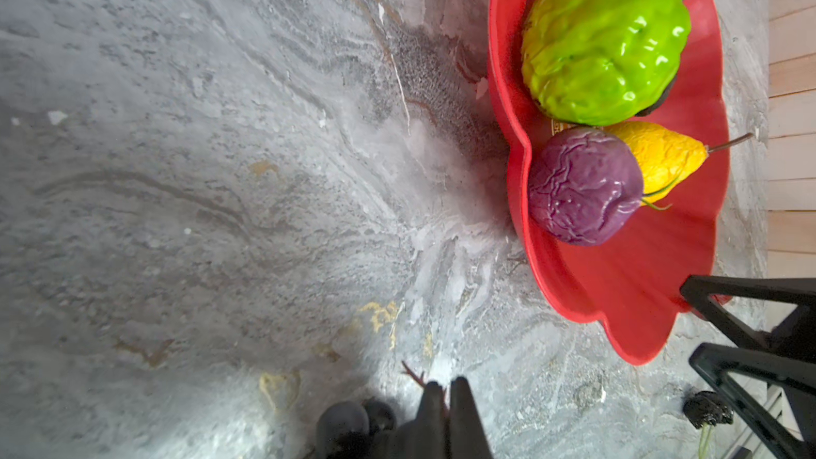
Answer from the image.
What's the minimum gripper opening that fits around the purple fruit seen at (584, 179)? Roughly is fine. Say it as you would aloud.
=> five centimetres
Could you estimate how far the bowl is from the camera? Roughly is fine. Say it as you would aloud.
=> twenty-two centimetres
How far off is the bowl seen at (612, 284) from the purple fruit seen at (584, 179)? Roughly is fine. Say it as you would aloud.
=> nine centimetres
What's the distance to the purple fruit seen at (584, 179) from the camera position? Roughly is fine. Say it as you would aloud.
=> seventeen centimetres
